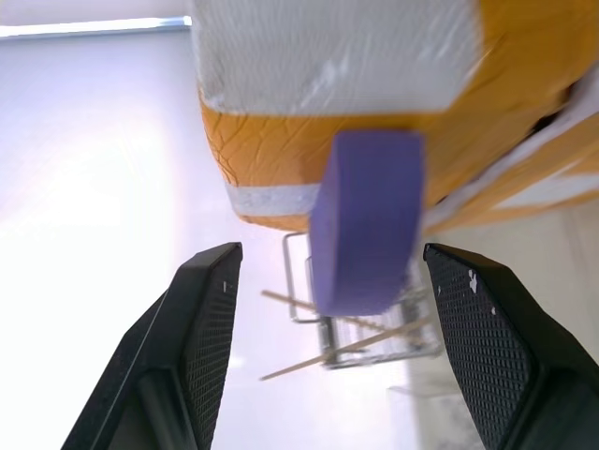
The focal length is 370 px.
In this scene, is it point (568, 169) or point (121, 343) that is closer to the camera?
point (121, 343)

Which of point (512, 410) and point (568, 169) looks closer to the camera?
point (512, 410)

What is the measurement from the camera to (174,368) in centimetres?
5.9

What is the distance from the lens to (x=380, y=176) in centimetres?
8.8

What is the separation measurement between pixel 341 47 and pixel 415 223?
46 millimetres

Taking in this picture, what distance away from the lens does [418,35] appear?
0.072 metres

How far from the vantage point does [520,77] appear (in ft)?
0.260

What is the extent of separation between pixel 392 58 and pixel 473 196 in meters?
0.103

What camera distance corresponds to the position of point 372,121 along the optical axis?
0.283 feet

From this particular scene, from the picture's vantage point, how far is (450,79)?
0.078 metres

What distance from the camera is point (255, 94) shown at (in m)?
0.079

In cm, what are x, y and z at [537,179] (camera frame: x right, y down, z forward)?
(9.5, -1.9, 14.6)

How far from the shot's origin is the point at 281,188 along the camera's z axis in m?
0.121

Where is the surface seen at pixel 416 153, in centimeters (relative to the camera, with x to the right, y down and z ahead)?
(2.8, -1.8, 8.8)

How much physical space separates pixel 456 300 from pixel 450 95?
0.047 metres

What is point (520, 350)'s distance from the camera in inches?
2.45

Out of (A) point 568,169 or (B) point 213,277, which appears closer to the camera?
(B) point 213,277

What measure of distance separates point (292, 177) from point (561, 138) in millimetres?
80

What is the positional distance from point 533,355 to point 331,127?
0.061 metres

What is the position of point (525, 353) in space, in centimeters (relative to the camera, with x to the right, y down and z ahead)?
(3.8, 2.1, 6.1)

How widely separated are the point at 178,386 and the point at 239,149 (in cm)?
5.9
